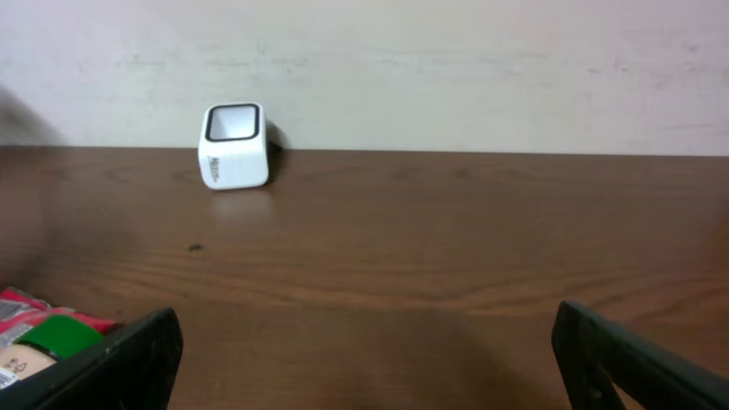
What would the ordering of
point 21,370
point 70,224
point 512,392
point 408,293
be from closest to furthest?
point 21,370
point 512,392
point 408,293
point 70,224

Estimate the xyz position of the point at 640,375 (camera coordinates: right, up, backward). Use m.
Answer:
(0.050, -0.031, -0.066)

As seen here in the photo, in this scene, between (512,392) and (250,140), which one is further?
(250,140)

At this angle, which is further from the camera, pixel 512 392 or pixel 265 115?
pixel 265 115

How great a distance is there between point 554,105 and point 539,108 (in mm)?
21

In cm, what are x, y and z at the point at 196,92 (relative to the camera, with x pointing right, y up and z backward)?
(-26.5, 17.8, -59.2)

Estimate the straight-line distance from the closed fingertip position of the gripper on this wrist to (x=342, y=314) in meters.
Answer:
0.23

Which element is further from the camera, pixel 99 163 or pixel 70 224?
pixel 99 163

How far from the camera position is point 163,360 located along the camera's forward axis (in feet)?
0.28

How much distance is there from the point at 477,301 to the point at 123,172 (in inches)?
21.44

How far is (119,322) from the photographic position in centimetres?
30.7

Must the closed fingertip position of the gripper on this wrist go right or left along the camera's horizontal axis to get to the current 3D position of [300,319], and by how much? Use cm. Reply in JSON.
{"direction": "left", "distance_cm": 5.1}

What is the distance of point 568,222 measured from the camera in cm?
42.5

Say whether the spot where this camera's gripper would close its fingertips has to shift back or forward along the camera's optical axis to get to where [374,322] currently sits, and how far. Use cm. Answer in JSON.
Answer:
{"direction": "forward", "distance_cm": 21.3}

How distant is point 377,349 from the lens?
0.936 ft

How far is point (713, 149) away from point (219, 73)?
76.9cm

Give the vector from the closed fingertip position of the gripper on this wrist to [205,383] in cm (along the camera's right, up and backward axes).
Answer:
(-11.1, -9.4, -16.8)

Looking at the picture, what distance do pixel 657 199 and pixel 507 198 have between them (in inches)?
7.40

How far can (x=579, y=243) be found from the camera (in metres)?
0.39

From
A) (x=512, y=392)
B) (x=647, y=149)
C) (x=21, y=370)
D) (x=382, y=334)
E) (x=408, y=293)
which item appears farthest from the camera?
(x=647, y=149)

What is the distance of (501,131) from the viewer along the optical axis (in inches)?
22.65

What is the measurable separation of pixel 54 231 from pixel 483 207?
51.5cm

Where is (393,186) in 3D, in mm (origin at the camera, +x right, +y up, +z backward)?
(44, 23, -507)

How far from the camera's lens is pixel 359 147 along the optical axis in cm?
61.3

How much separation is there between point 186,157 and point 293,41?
258 millimetres

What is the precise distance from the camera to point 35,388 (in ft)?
0.20

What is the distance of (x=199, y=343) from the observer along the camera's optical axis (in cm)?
29.3
